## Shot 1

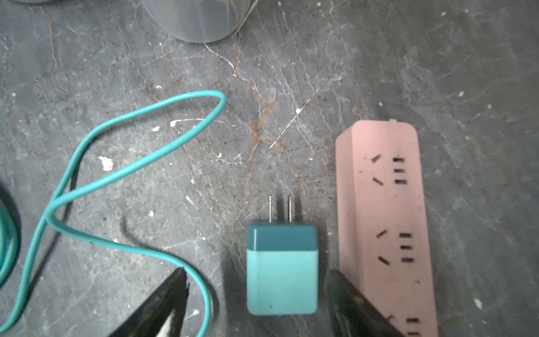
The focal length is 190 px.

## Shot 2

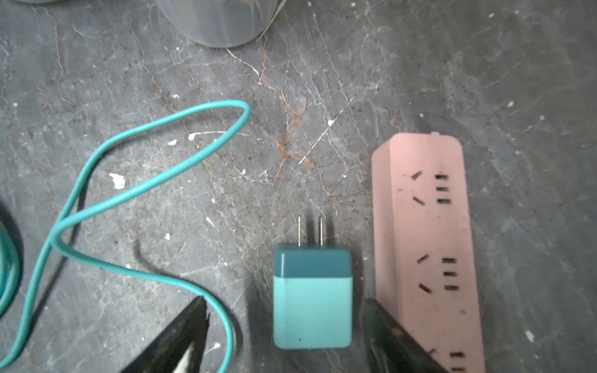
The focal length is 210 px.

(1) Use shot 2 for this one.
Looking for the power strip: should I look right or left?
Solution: right
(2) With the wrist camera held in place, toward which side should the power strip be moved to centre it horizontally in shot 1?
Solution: left
